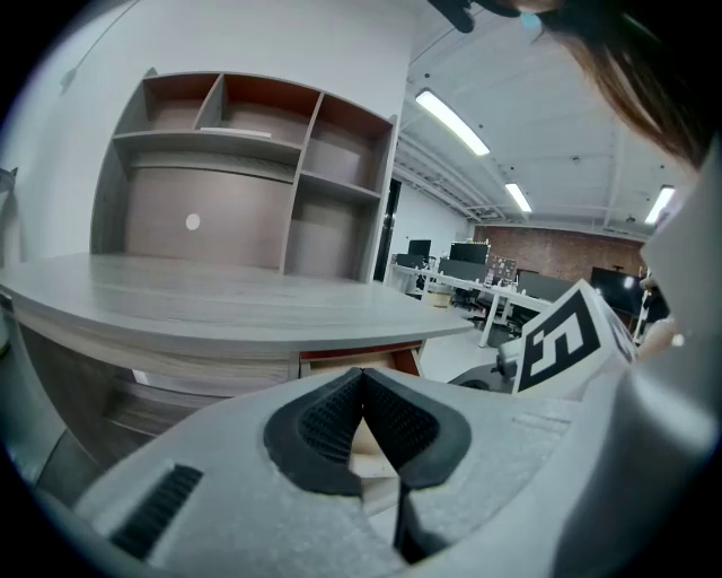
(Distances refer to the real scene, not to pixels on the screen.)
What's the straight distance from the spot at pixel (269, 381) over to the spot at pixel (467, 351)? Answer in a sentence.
The segment joining the spot at pixel (269, 381) and the spot at pixel (467, 351) has a length of 2177 mm.

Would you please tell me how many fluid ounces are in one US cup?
Eight fluid ounces

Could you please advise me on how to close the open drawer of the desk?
Push its front gently and evenly until it slides fully shut, keeping fingers clear of the edges.

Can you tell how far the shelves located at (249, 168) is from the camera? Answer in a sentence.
Looking through the camera, the shelves located at (249, 168) are about 400 mm away.

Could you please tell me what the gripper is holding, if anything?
It isn't holding anything.

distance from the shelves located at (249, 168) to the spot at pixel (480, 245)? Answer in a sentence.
The distance from the shelves located at (249, 168) to the spot at pixel (480, 245) is 2580 mm.

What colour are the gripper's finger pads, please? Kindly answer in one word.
Black

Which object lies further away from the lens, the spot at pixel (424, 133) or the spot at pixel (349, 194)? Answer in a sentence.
Ranking the spot at pixel (424, 133) and the spot at pixel (349, 194) by depth, the farther comes out as the spot at pixel (424, 133).

